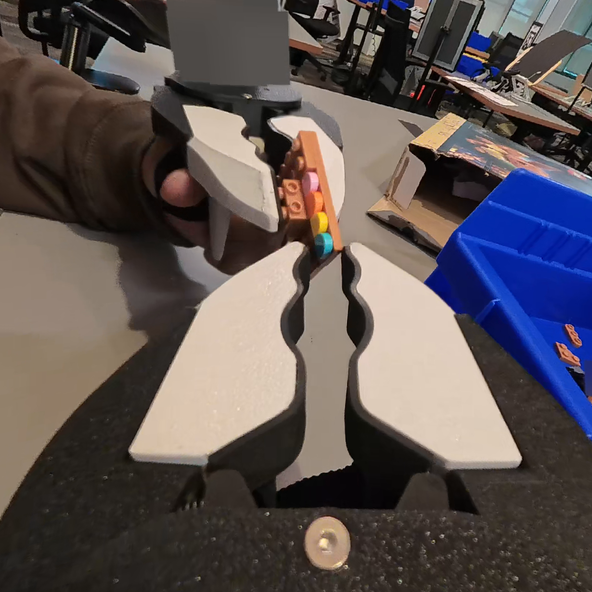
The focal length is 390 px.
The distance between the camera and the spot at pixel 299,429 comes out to 78mm.
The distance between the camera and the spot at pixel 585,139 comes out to 3420mm.
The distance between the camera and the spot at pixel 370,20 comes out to 3093mm.
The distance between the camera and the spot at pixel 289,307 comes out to 97mm.
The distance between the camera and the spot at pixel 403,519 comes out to 53mm.
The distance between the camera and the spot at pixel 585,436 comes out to 66mm.
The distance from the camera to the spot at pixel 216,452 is 67mm.
